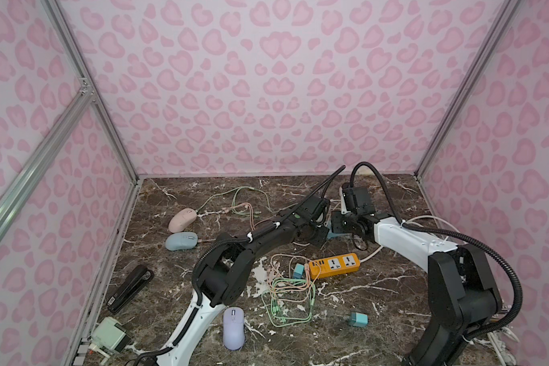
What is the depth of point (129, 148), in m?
1.176
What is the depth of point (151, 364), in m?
0.659
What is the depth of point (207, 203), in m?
1.147
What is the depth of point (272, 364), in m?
0.795
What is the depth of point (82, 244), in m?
0.960
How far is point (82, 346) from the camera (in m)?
0.854
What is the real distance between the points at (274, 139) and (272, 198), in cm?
22.6
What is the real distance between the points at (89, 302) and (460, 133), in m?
1.357
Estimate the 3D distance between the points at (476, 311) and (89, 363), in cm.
90.3
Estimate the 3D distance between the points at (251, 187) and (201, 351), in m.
0.612
